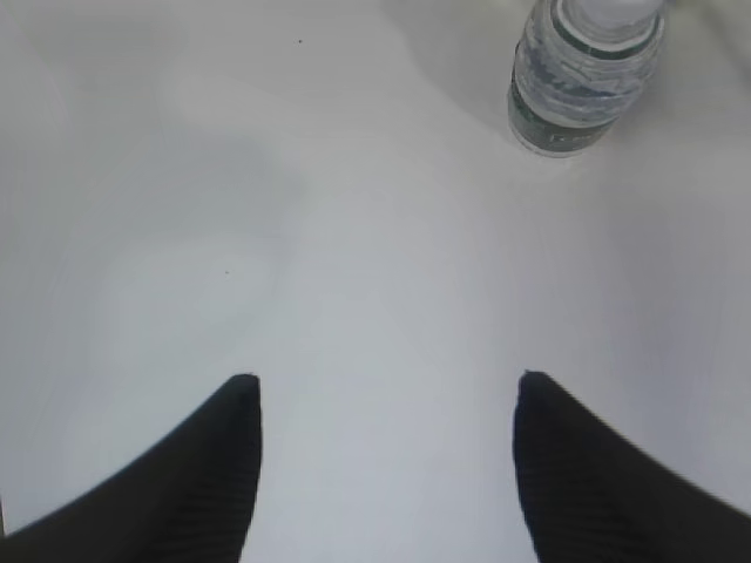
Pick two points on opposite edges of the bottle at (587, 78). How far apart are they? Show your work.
True size ≈ 6.3 cm
Endpoints: (512, 78), (649, 78)
Size in pixels = 649 - 512 = 137 px
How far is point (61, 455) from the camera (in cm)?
41.3
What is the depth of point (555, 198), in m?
0.353
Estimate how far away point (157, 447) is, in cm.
8.9
